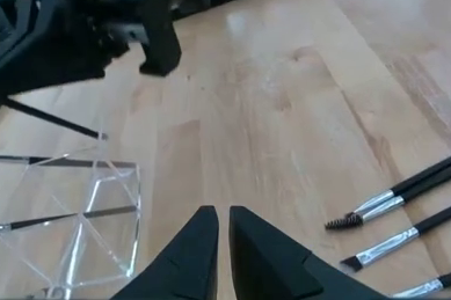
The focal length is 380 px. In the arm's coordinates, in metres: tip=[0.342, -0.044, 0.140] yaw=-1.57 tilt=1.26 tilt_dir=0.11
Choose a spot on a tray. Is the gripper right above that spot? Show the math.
Tray: at (99, 213)
Spot straight below the gripper: below the picture
Offset right in the picture ≈ -0.146 m
Offset up in the picture ≈ 0.168 m
Picture right, in the arm's axes = (cos(yaw), sin(yaw)) = (cos(-1.57), sin(-1.57)) = (0.001, -1.000)
Picture up, in the arm's axes = (-sin(yaw), cos(yaw)) = (1.000, 0.001)
Move = offset right × picture right + offset up × picture up = -0.146 × (0.001, -1.000) + 0.168 × (1.000, 0.001) = (0.168, 0.146) m
Target = tip + move = (0.342, -0.044) + (0.168, 0.146) = (0.510, 0.102) m
Distance to move = √(0.168² + 0.146²) = 0.223 m
Lined up (within 0.02 m)? 0.223 ≥ 0.02, so no
